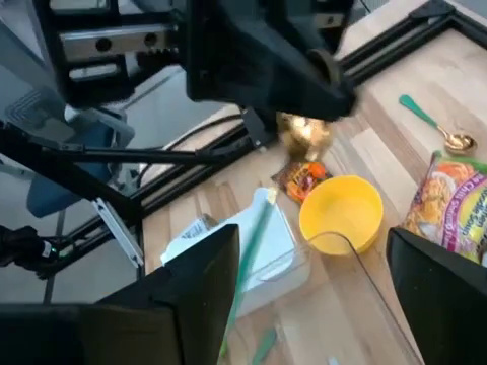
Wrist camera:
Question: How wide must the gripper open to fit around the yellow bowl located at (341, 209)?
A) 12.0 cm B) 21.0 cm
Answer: A

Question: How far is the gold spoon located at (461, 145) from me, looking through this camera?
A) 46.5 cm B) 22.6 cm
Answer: A

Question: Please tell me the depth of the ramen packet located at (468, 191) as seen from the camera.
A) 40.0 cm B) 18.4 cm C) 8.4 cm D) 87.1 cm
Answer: A

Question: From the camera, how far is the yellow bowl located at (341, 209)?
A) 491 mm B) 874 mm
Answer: A

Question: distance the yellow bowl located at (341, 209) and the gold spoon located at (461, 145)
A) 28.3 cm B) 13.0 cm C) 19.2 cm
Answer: C

